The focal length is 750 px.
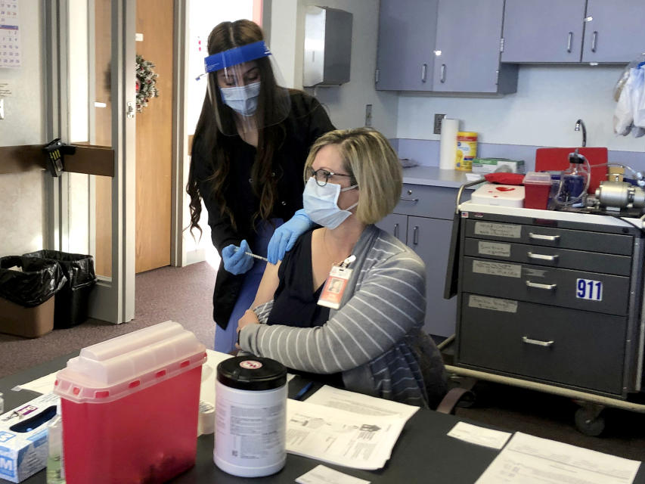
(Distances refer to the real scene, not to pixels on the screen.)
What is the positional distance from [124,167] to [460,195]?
70.8 inches

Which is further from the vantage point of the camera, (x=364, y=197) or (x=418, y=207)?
(x=418, y=207)

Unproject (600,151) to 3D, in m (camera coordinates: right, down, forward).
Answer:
(1.26, -0.41, 3.37)

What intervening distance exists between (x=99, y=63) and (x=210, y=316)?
152 cm

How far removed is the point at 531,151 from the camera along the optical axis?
4255mm

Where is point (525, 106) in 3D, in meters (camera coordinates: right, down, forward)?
(1.17, -0.78, 4.27)

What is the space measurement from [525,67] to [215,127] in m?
2.57

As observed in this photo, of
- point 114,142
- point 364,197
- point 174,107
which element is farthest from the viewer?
point 174,107

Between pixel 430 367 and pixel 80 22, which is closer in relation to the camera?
pixel 430 367

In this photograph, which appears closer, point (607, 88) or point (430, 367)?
point (430, 367)

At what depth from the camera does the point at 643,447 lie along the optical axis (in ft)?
9.51

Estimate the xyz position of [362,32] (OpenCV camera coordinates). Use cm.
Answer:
(23, -120, 427)

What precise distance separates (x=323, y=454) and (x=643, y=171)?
315 cm

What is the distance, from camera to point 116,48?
3.77 metres

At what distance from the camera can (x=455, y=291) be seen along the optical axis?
3.32 meters

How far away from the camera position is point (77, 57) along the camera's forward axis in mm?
4023

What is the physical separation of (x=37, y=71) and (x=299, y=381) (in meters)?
2.99

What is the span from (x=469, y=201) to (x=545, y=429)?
1.00 meters

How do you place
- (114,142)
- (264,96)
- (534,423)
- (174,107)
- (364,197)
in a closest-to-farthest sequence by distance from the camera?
(364,197) < (264,96) < (534,423) < (114,142) < (174,107)

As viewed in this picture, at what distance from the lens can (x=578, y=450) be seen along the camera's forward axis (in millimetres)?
1363

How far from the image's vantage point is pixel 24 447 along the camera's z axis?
3.86ft

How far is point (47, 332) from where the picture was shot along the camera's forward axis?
3.87 metres

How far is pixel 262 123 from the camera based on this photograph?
2.21 metres
